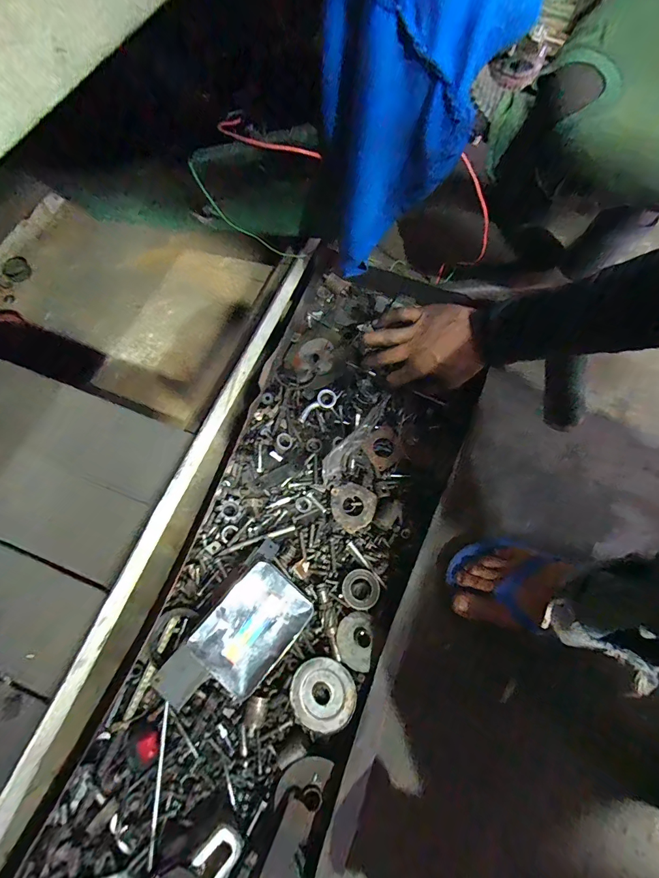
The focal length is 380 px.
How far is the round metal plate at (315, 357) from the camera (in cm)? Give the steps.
Edges: (294, 356), (333, 356)
True size ≈ 6.0 cm
Apparent size = 333 - 294 = 39 px
Depth = focal length · true size / apparent size = 380 · 6.0 / 39 = 58.5 cm
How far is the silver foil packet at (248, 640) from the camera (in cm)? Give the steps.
Edges: (292, 582), (210, 677)
True size ≈ 14.7 cm
Apparent size = √((292 - 210)² + (677 - 582)²) = 125 px
Depth = focal length · true size / apparent size = 380 · 14.7 / 125 = 44.7 cm
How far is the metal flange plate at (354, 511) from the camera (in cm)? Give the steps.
Edges: (353, 482), (353, 534)
True size ≈ 6.9 cm
Apparent size = 534 - 482 = 52 px
Depth = focal length · true size / apparent size = 380 · 6.9 / 52 = 50.4 cm
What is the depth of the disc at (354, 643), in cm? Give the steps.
Edges: (360, 612), (355, 672)
True size ≈ 7.0 cm
Apparent size = √((360 - 355)² + (672 - 612)²) = 60 px
Depth = focal length · true size / apparent size = 380 · 7.0 / 60 = 44.3 cm
